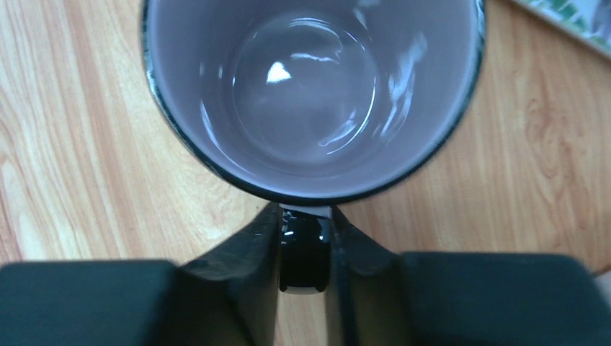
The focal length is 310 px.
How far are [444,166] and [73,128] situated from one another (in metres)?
0.20

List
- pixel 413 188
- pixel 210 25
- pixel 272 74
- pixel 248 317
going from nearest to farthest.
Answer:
pixel 248 317, pixel 210 25, pixel 272 74, pixel 413 188

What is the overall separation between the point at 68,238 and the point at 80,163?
0.04 m

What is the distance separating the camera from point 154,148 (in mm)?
161

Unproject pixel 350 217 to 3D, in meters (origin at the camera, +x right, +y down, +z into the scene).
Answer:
(0.027, 0.025, 0.171)

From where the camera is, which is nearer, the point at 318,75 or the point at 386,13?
the point at 386,13

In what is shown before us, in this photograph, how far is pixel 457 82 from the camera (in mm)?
83

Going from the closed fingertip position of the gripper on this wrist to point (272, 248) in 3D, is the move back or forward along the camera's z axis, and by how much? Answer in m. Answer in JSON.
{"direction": "back", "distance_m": 0.051}

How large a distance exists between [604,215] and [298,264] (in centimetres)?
20.1

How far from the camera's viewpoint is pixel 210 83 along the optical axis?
120mm

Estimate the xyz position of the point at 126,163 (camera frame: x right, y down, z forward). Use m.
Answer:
(-0.092, -0.004, 0.160)

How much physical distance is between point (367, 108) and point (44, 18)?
16.6cm

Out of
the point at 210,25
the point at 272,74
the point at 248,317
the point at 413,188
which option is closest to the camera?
the point at 248,317

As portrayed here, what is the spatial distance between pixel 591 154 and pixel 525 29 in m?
0.08

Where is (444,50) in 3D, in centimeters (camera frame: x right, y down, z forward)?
(4.2, -3.6, 9.0)

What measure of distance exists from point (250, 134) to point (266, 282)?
0.08 metres

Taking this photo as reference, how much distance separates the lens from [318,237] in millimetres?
97

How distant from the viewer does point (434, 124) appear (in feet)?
0.28

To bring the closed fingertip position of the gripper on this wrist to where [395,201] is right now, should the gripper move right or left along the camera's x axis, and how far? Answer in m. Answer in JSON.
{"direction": "right", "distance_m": 0.058}

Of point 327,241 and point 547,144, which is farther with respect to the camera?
point 547,144

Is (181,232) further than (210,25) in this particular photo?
Yes

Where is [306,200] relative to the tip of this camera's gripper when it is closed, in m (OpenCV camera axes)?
(0.007, -0.010, -0.067)

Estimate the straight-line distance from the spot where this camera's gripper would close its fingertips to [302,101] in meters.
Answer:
0.05

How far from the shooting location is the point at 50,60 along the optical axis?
154 millimetres

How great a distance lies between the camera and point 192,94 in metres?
0.10

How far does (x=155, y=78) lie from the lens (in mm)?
80

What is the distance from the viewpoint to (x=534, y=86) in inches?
6.85
